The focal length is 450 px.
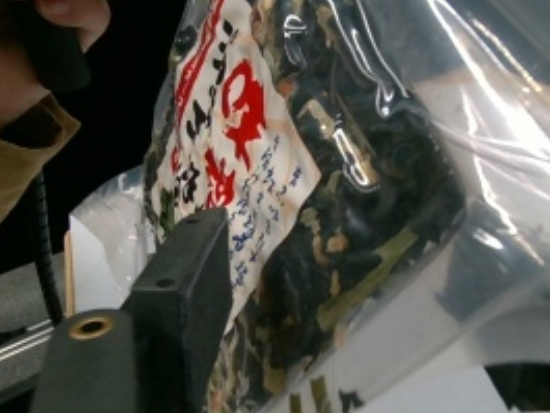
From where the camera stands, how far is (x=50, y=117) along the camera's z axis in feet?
0.855

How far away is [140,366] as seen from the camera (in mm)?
63

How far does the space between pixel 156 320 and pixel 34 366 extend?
1422 mm

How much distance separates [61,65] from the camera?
0.740 ft

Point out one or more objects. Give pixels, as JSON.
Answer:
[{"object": "bag", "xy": [362, 167]}]

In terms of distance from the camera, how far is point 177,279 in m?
0.074

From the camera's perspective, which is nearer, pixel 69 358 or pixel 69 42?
pixel 69 358

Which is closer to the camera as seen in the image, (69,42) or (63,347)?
(63,347)

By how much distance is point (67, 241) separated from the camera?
0.489 metres

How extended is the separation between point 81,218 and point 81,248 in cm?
5.4

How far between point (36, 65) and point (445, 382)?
0.279m

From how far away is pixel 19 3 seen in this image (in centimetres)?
20.0

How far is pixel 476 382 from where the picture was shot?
0.834 feet

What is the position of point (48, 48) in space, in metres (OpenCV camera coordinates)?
(-0.106, -0.074, 0.218)

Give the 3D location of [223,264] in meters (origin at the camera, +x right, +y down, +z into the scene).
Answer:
(-0.010, 0.012, 0.094)

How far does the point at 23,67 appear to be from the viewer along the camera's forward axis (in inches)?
9.03

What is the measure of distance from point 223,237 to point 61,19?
166 millimetres
